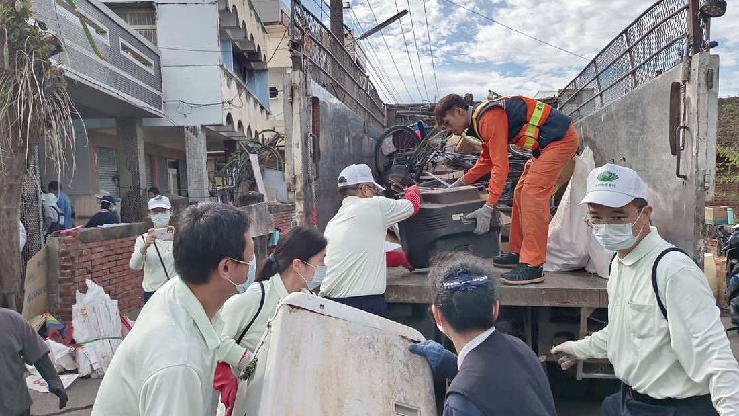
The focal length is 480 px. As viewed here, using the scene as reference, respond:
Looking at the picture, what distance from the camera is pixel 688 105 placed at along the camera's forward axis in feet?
8.80

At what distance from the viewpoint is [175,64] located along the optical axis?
35.4 ft

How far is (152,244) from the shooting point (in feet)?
12.2

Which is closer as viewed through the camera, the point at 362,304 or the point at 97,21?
the point at 362,304

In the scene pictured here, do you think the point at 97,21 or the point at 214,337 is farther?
the point at 97,21

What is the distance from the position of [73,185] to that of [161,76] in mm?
2949

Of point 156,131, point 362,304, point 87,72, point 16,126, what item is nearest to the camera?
point 362,304

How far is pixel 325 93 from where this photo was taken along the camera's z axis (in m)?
3.90

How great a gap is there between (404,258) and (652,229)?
1972 millimetres

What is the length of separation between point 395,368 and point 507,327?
5.07 ft

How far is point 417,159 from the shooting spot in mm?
6703

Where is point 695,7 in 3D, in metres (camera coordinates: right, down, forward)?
(1.86, -1.14, 2.73)

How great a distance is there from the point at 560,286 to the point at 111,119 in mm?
10212

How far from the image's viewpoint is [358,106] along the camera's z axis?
5.61m

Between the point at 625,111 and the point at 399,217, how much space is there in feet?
6.64

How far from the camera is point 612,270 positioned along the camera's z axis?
6.22 ft

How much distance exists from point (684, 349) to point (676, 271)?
24 centimetres

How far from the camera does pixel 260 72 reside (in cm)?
1683

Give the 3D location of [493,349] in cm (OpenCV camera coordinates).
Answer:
(36, 41, 139)

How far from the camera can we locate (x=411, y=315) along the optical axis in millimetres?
3112

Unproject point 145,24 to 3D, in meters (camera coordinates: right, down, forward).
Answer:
(-5.12, -4.20, 11.06)

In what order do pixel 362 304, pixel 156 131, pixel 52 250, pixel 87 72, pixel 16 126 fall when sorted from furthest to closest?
pixel 156 131, pixel 87 72, pixel 52 250, pixel 16 126, pixel 362 304
